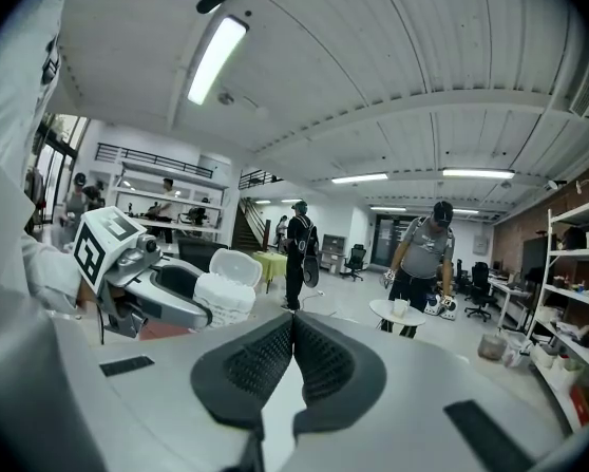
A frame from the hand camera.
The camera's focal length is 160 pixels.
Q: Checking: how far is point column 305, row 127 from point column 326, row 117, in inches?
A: about 18.2 inches
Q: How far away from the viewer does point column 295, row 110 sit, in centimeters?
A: about 208.8 centimeters
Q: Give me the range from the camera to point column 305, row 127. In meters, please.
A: about 2.479 meters
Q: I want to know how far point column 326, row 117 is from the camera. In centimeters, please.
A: about 214.1 centimeters
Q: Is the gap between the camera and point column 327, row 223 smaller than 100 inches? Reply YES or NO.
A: NO
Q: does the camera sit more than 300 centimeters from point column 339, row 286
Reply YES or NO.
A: YES
